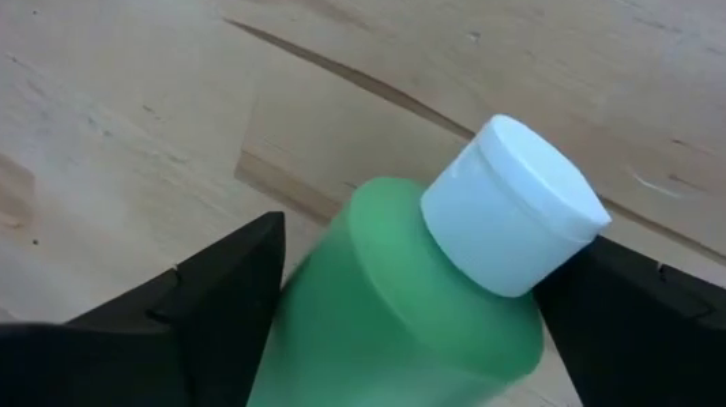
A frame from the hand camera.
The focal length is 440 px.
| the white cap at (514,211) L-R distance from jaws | Right 1.4 centimeters |
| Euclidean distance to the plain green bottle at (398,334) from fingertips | 3.7 centimeters |
